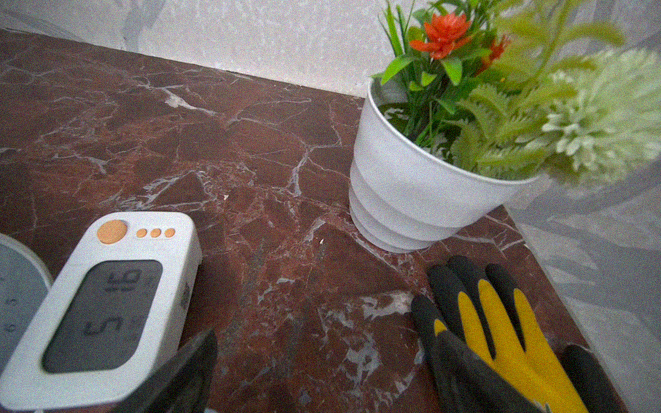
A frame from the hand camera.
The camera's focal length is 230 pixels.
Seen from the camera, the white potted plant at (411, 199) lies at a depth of 6.1 inches.
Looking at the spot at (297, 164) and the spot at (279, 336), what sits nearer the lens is the spot at (279, 336).
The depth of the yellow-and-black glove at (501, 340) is 6.7 inches.
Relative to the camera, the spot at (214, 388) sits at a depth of 5.7 inches.
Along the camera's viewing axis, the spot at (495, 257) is 9.9 inches out.
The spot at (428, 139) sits 6.9 inches from the camera.
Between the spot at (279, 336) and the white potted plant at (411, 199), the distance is 5.1 inches.
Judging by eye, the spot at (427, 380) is 6.7 inches from the camera.
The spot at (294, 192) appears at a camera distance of 9.8 inches.
